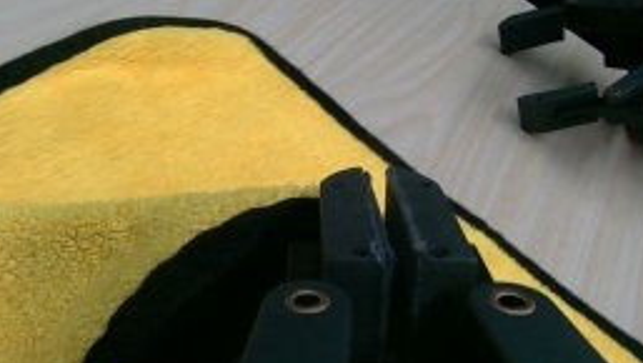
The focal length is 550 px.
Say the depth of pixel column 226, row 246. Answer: 16.5 cm from the camera.
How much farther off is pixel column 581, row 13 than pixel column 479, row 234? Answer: It's 9.0 cm farther away.
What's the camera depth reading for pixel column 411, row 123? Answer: Pixel column 411, row 123 sits about 27.4 cm away.
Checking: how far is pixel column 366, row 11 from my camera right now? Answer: It's roughly 32.9 cm from the lens.
